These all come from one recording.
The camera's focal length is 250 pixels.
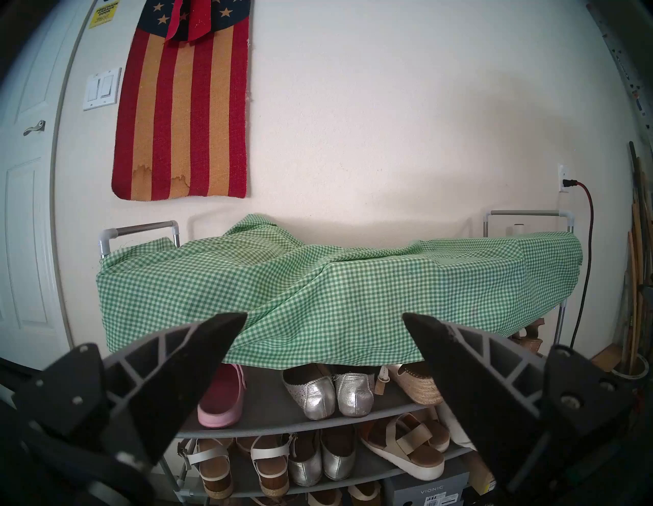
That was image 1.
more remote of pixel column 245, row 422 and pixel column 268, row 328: pixel column 245, row 422
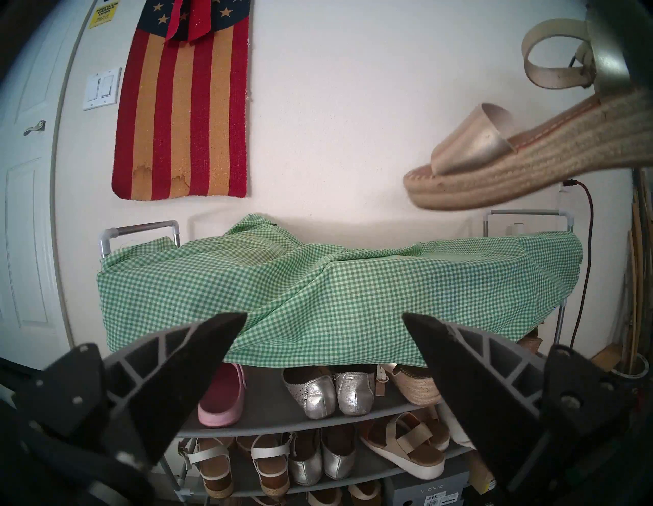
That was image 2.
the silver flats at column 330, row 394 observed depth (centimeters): 40
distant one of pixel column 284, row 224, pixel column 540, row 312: pixel column 284, row 224
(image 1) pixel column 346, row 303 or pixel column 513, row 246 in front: pixel column 346, row 303
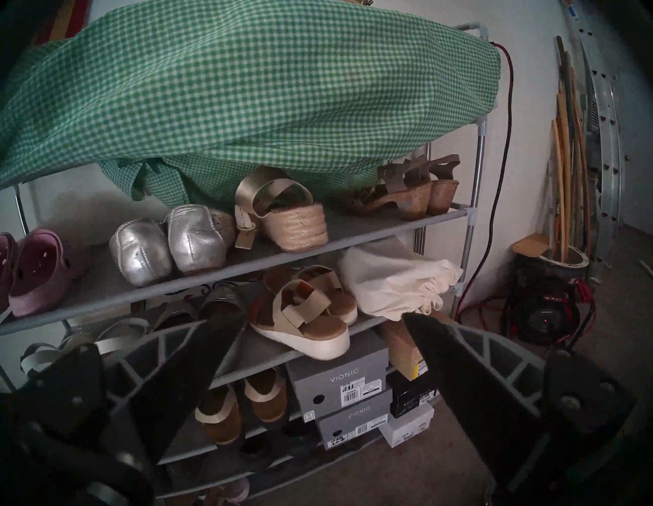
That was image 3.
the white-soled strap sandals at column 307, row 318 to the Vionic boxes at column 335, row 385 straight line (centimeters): 15
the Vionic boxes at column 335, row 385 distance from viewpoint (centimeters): 43
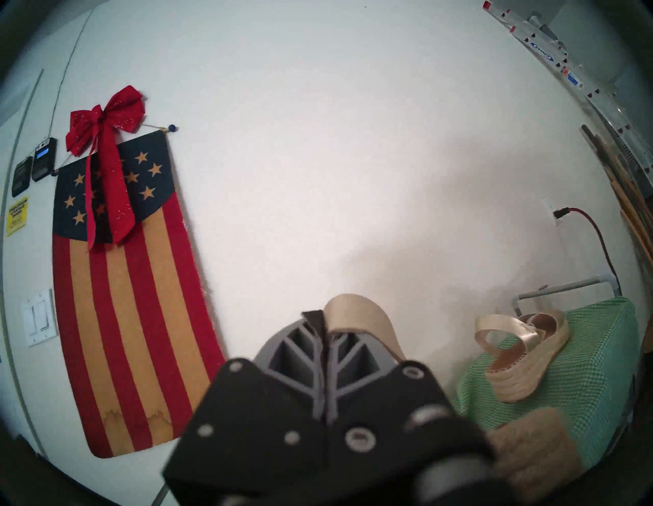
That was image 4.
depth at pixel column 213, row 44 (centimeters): 74
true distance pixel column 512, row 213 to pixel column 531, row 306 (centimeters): 30
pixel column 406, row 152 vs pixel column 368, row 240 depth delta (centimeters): 11
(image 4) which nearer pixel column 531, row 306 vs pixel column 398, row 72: pixel column 531, row 306
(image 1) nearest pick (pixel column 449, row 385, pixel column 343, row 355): pixel column 449, row 385
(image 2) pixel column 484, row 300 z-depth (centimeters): 35
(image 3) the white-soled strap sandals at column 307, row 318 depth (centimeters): 39
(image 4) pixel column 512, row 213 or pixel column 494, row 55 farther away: pixel column 494, row 55
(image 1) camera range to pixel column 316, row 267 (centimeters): 34
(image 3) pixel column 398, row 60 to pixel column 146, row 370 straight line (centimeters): 31
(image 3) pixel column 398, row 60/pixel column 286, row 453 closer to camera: pixel column 398, row 60
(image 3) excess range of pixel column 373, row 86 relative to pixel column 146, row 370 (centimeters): 16
